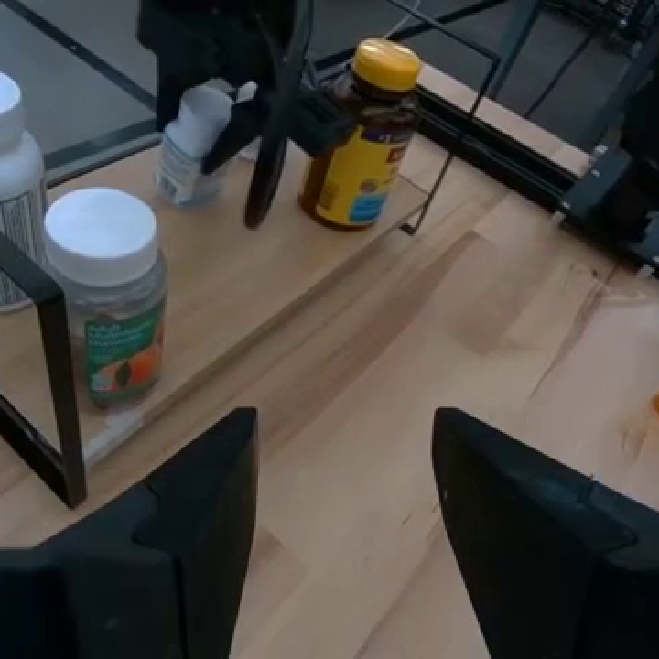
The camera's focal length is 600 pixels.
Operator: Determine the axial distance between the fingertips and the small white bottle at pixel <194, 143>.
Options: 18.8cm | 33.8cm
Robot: 33.8cm
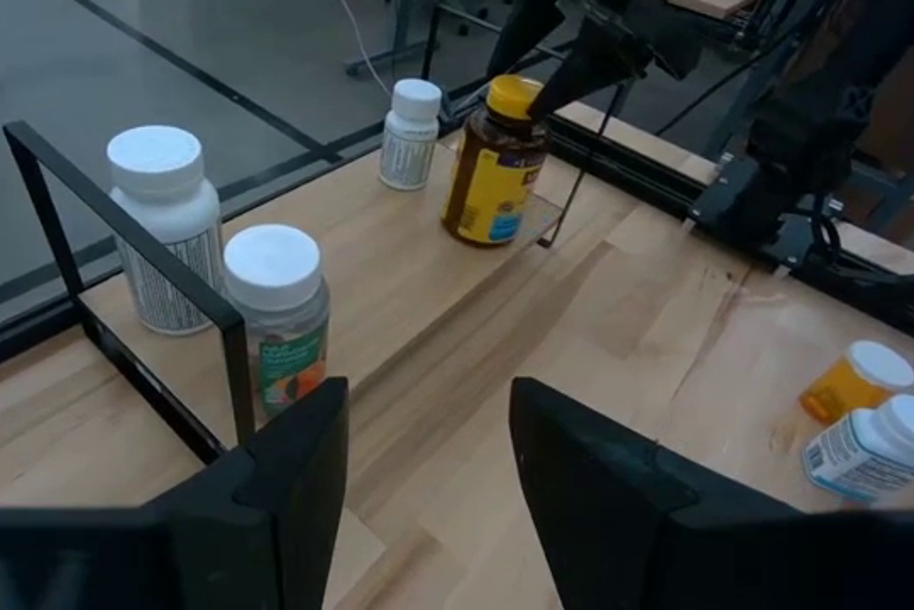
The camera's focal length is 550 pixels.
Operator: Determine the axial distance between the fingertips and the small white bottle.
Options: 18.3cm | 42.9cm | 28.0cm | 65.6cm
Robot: 42.9cm
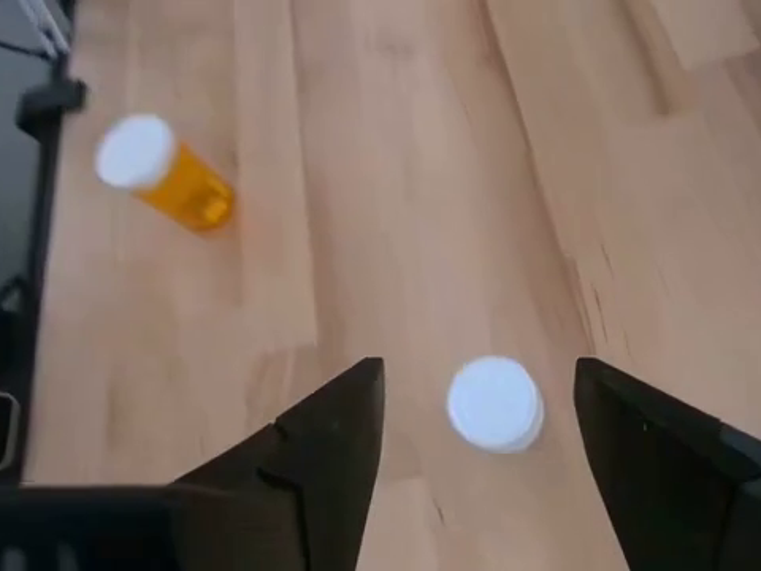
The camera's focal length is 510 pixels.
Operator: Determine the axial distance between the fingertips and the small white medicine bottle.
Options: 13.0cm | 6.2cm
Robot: 6.2cm
